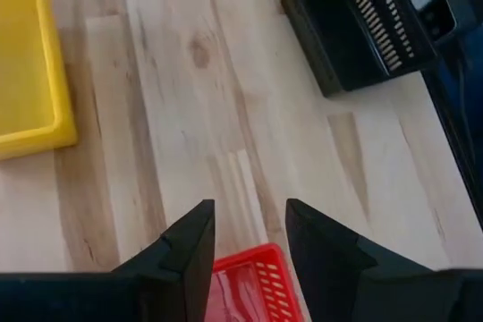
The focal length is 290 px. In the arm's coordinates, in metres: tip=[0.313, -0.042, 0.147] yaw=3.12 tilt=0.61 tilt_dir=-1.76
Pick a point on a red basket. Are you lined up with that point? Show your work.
Red basket: pixel (252, 292)
Where the gripper would land if lowered straight down: (218, 229)
Offset right in the picture: about 0.031 m
Offset up in the picture: about -0.054 m
Picture right, in the arm's axes = (cos(yaw), sin(yaw)) = (cos(3.12), sin(3.12)) = (-1.000, 0.022)
Picture up, in the arm's axes = (-sin(yaw), cos(yaw)) = (-0.022, -1.000)
Move = offset right * picture right + offset up * picture up = 0.031 * (-1.000, 0.022) + (-0.054) * (-0.022, -1.000) = (-0.030, 0.055) m
New position = tip + move = (0.313, -0.042) + (-0.030, 0.055) = (0.283, 0.013) m
Length of the move = sqrt((-0.030)^2 + 0.055^2) = 0.063 m
Lined up (within 0.02 m)? 0.063 >= 0.02, so no
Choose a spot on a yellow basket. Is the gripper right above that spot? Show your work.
Yellow basket: pixel (5, 113)
Where the gripper would land if lowered straight down: (218, 229)
Offset right in the picture: about -0.196 m
Offset up in the picture: about 0.102 m
Picture right, in the arm's axes = (cos(yaw), sin(yaw)) = (cos(3.12), sin(3.12)) = (-1.000, 0.022)
Picture up, in the arm's axes = (-sin(yaw), cos(yaw)) = (-0.022, -1.000)
Move = offset right * picture right + offset up * picture up = -0.196 * (-1.000, 0.022) + 0.102 * (-0.022, -1.000) = (0.194, -0.106) m
New position = tip + move = (0.313, -0.042) + (0.194, -0.106) = (0.507, -0.148) m
Length of the move = sqrt(0.194^2 + (-0.106)^2) = 0.221 m
Lined up (within 0.02 m)? 0.221 >= 0.02, so no
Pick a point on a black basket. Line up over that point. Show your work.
Black basket: pixel (365, 41)
Where the gripper would land if lowered straight down: (218, 229)
Offset right in the picture: about 0.169 m
Offset up in the picture: about 0.214 m
Picture right, in the arm's axes = (cos(yaw), sin(yaw)) = (cos(3.12), sin(3.12)) = (-1.000, 0.022)
Picture up, in the arm's axes = (-sin(yaw), cos(yaw)) = (-0.022, -1.000)
Move = offset right * picture right + offset up * picture up = 0.169 * (-1.000, 0.022) + 0.214 * (-0.022, -1.000) = (-0.174, -0.210) m
New position = tip + move = (0.313, -0.042) + (-0.174, -0.210) = (0.139, -0.252) m
Length of the move = sqrt((-0.174)^2 + (-0.210)^2) = 0.273 m
Lined up before the move (within 0.02 m)? 0.273 >= 0.02, so no
